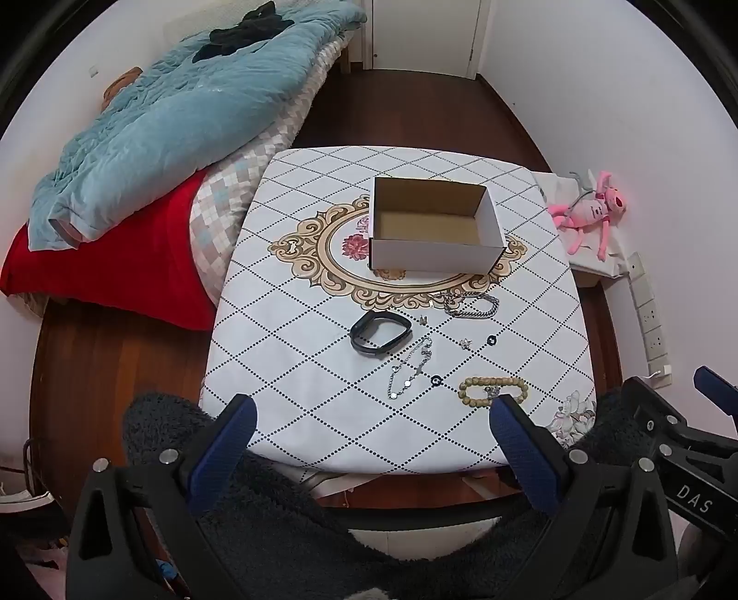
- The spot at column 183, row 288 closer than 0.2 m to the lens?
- No.
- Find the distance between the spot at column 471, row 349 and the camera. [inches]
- 13.7 in.
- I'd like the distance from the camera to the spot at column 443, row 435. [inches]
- 12.1 in.
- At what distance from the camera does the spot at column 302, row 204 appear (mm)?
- 443 mm.
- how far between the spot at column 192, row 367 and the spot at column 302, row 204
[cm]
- 67.1 cm.
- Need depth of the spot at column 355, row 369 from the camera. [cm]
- 33.9 cm.
